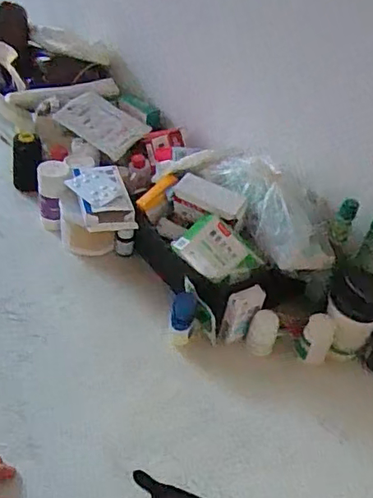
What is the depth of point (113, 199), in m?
0.813
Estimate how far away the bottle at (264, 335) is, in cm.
72.2
